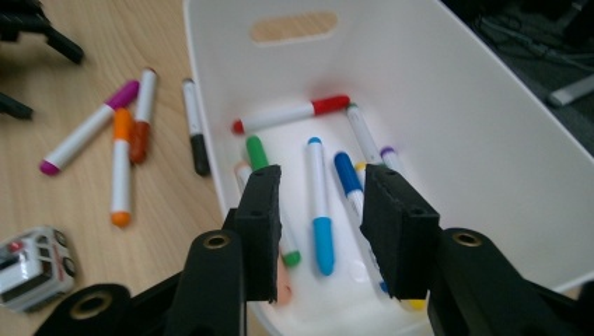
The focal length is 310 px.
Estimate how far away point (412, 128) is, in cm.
28.5
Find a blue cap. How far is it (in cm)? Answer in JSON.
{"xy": [348, 174], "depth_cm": 29.2}
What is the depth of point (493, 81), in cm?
19.3
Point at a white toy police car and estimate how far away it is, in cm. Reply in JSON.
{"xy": [38, 270], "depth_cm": 21.3}
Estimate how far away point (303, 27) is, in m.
0.441
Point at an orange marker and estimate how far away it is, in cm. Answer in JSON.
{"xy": [122, 116], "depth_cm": 31.7}
